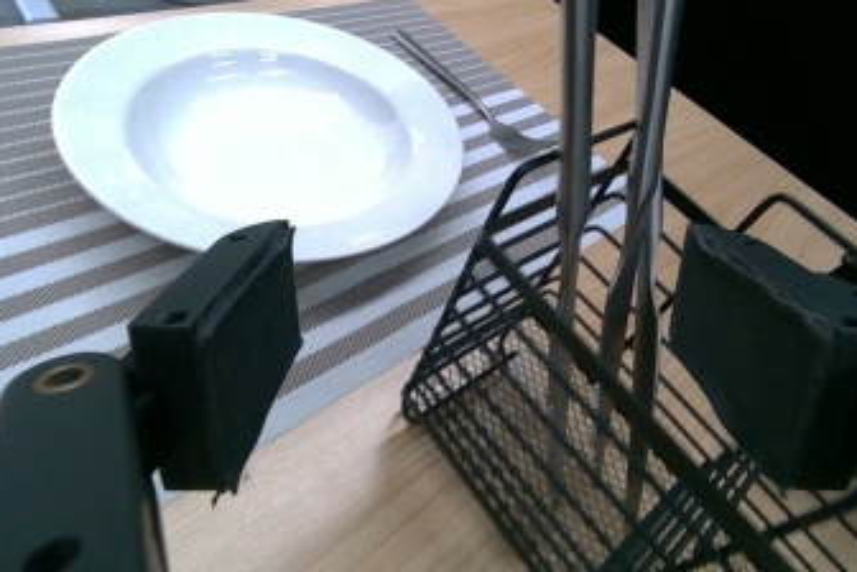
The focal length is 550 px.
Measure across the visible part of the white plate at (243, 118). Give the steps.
True span ≈ 20.3 cm
Opposite edges: (55, 111), (460, 159)
Apparent span = sqrt((460 - 55)^2 + (159 - 111)^2) = 408 px
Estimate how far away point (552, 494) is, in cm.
23.7
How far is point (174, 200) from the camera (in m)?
0.257
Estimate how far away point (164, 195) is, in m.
0.256
